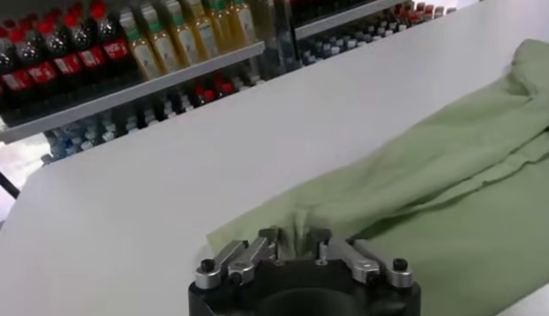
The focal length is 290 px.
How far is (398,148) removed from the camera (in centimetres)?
34.5

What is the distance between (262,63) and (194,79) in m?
0.279

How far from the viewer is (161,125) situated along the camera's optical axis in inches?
21.06

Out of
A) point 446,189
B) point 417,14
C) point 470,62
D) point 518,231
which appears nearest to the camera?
point 518,231

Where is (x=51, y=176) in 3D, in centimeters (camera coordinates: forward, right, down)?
(47.5, -36.5, 3.0)

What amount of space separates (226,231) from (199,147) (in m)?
0.184

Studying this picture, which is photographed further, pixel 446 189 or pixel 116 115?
pixel 116 115

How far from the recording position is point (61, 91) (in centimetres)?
90.2

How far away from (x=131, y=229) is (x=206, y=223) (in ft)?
0.309

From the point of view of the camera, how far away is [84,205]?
1.299ft

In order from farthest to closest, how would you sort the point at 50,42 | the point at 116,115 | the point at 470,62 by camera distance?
the point at 116,115
the point at 50,42
the point at 470,62

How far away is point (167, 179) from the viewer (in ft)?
1.327

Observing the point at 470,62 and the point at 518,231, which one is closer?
the point at 518,231

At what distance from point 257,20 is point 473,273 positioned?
1.008 meters

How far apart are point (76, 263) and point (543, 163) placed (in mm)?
503

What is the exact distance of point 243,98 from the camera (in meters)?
0.558

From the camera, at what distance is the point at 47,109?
906 mm

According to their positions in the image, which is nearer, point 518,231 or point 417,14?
point 518,231

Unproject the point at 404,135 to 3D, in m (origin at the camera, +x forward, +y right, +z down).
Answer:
(0.365, 0.164, -0.028)

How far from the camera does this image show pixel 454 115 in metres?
0.372

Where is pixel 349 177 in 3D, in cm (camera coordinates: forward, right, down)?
(33.0, 8.6, 2.3)

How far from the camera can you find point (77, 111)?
0.923 metres

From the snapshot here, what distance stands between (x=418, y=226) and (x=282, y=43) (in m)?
0.877
